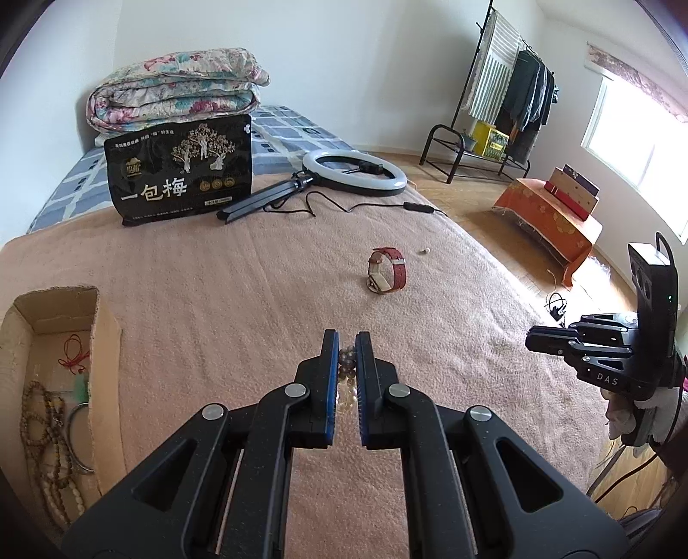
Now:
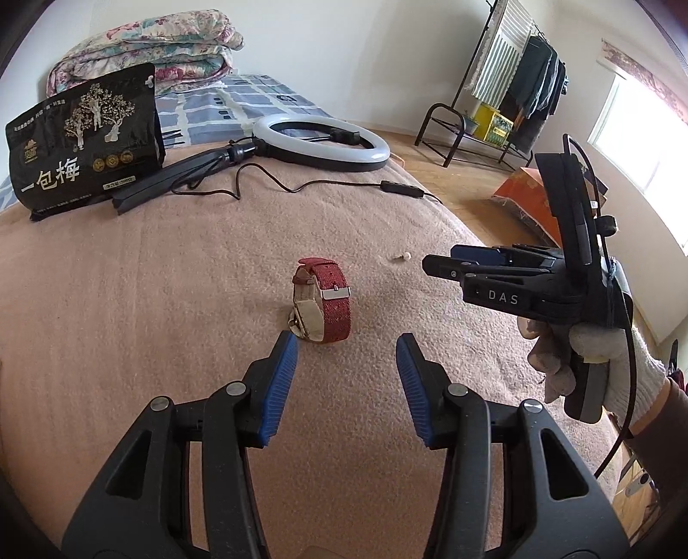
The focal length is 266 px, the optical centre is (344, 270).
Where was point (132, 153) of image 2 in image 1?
[234, 180]
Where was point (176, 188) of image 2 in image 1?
[265, 207]
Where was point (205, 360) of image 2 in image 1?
[324, 305]
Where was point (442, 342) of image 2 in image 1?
[454, 297]
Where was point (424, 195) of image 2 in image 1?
[434, 210]
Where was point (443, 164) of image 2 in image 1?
[446, 181]
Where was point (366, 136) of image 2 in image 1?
[387, 167]
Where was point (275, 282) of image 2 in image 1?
[354, 265]
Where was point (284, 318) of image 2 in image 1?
[364, 283]
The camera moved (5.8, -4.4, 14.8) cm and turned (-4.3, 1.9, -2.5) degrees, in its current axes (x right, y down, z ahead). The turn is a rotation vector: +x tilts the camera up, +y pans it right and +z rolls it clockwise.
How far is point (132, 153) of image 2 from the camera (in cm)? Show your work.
In image 1: (234, 180)
Lens distortion: too large to triangulate
Depth by eye ~ 20.2 cm
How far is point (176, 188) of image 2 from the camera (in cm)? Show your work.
In image 1: (265, 207)
Lens distortion: too large to triangulate
Depth by eye ~ 25.8 cm
